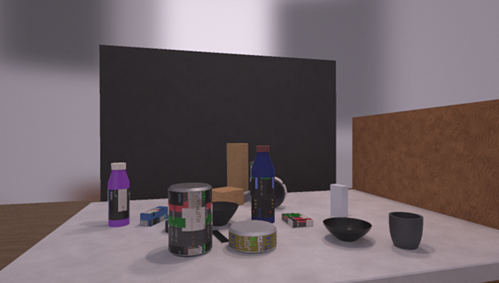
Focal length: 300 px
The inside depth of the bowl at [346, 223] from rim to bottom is 0.028 metres.
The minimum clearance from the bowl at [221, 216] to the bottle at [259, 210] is 0.030 metres.
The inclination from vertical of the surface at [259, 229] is 90°.
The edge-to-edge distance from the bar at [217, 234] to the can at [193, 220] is 0.023 metres.
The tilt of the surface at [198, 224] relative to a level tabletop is 90°.
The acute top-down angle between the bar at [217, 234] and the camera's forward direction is 25°.
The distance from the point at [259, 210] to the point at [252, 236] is 0.175 metres.
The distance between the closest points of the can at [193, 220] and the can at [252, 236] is 0.028 metres.
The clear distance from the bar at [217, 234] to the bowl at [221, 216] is 0.027 metres.
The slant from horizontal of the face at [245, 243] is 90°.
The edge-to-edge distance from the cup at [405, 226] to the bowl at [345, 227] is 0.028 metres.
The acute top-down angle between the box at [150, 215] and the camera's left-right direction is 73°.
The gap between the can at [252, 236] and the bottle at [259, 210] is 0.089 metres.
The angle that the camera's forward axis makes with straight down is 90°.
